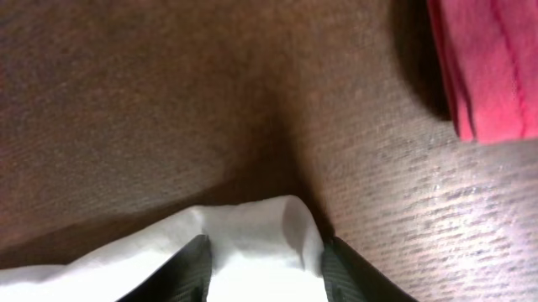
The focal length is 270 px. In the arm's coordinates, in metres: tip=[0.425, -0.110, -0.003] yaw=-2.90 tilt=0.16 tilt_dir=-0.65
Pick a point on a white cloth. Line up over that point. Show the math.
White cloth: at (262, 233)
Spot straight below the gripper: (266, 250)
Error right in the image ≈ -0.001 m
Error up in the image ≈ 0.010 m
Image right, in the arm's axes = (cos(yaw), sin(yaw)) = (cos(-2.90), sin(-2.90)) = (-0.971, -0.239)
Image up, in the arm's axes = (-sin(yaw), cos(yaw)) = (0.239, -0.971)
Move = error right × image right + error up × image up = -0.001 × (-0.971, -0.239) + 0.010 × (0.239, -0.971) = (0.003, -0.009) m
Target = tip + move = (0.425, -0.110) + (0.003, -0.009) = (0.428, -0.119) m
Distance to move = √(0.003² + (-0.009)²) = 0.009 m
Lined up to begin with (within 0.02 m)? 0.009 < 0.02, so yes
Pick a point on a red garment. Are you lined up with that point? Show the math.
Red garment: at (484, 28)
Spot straight below the gripper: (266, 250)
Error right in the image ≈ 0.048 m
Error up in the image ≈ 0.070 m
Image right, in the arm's axes = (cos(yaw), sin(yaw)) = (cos(-2.90), sin(-2.90)) = (-0.971, -0.239)
Image up, in the arm's axes = (-sin(yaw), cos(yaw)) = (0.239, -0.971)
Move = error right × image right + error up × image up = 0.048 × (-0.971, -0.239) + 0.070 × (0.239, -0.971) = (-0.030, -0.079) m
Target = tip + move = (0.425, -0.110) + (-0.030, -0.079) = (0.395, -0.189) m
Distance to move = √((-0.030)² + (-0.079)²) = 0.085 m
Lined up (within 0.02 m)? 0.085 ≥ 0.02, so no
